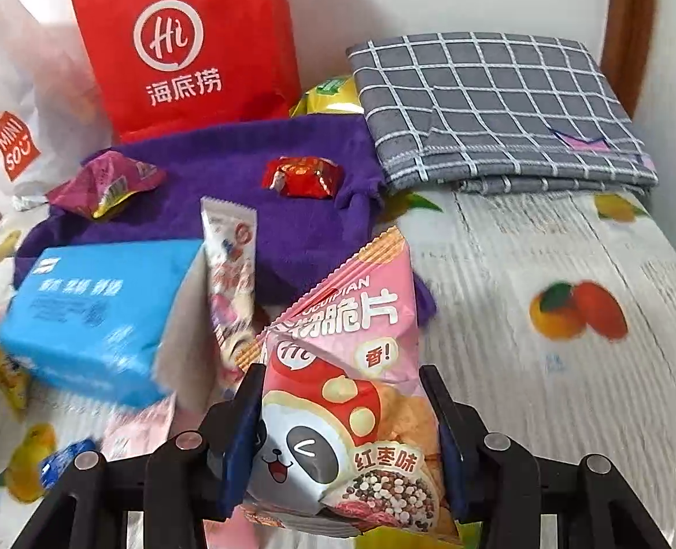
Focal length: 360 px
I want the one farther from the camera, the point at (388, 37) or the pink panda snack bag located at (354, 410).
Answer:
The point at (388, 37)
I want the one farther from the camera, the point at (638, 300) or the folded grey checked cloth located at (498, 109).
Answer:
The folded grey checked cloth located at (498, 109)
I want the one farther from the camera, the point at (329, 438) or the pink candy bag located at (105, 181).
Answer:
The pink candy bag located at (105, 181)
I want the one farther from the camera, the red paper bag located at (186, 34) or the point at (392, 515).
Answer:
The red paper bag located at (186, 34)
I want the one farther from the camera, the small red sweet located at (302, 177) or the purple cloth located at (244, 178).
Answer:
The purple cloth
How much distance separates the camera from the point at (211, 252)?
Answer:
18.5 cm
